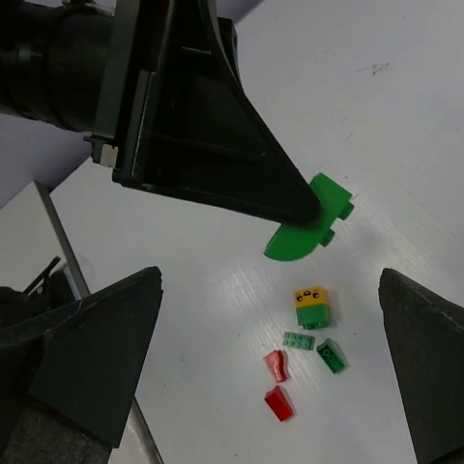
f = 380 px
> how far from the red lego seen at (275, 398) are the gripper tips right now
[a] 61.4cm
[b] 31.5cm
b
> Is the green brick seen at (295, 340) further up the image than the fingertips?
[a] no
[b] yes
a
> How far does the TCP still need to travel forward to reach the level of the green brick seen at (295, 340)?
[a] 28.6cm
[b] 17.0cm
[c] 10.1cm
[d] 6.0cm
c
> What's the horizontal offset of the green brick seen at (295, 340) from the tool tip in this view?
1.9cm right
